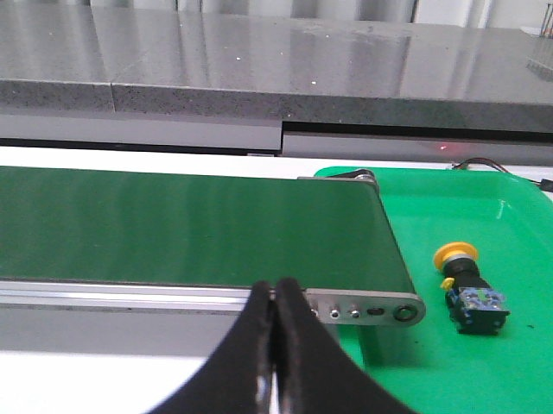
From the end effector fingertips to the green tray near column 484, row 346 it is 285 millimeters.
